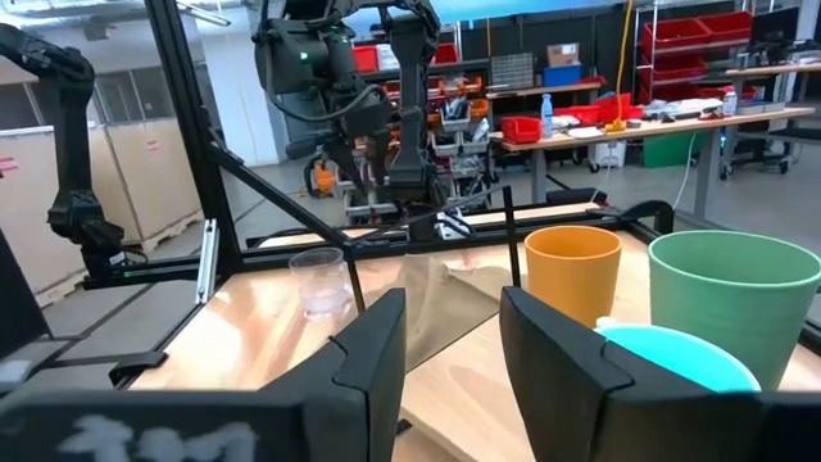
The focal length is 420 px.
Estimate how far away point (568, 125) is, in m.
2.288
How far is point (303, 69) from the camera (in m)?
0.450
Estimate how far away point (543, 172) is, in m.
2.579
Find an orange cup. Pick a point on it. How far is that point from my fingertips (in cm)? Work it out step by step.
Where the fingertips would meet: pixel (452, 304), depth: about 10.9 cm
Orange cup: pixel (574, 284), depth: about 32.1 cm
Forward = object depth - fingertip depth = 32.1 - 10.9 = 21.2 cm
Right of the fingertips: about 11.4 cm
Down from the fingertips: about 2.1 cm
Distance = sqrt(forward^2 + right^2 + down^2) = sqrt(21.2^2 + 11.4^2 + 2.1^2) = 24.2 cm
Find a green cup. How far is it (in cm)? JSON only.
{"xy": [706, 294], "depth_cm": 22.4}
